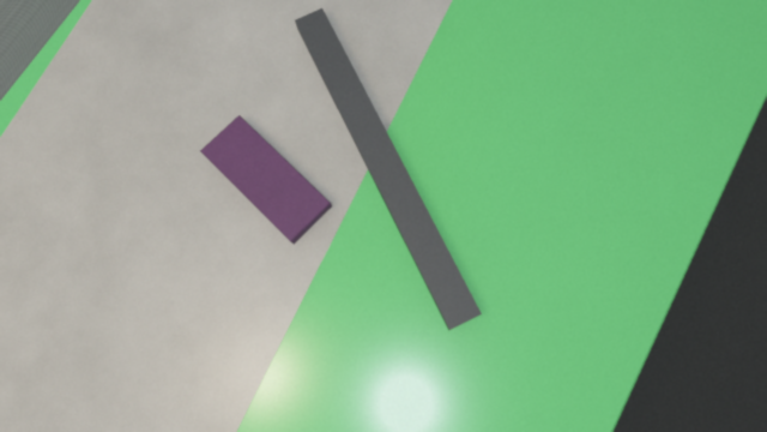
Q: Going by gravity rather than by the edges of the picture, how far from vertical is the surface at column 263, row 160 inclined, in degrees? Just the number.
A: 90
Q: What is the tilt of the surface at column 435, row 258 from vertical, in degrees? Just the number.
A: 90
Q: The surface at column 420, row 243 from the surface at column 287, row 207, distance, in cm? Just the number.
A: 10.3
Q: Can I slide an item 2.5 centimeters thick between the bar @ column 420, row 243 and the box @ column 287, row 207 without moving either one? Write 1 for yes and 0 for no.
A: 1
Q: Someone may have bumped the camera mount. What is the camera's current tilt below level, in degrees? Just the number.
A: 77
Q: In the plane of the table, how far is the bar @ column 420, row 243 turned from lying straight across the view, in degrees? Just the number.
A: 64
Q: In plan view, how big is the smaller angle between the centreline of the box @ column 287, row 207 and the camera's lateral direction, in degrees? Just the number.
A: 44
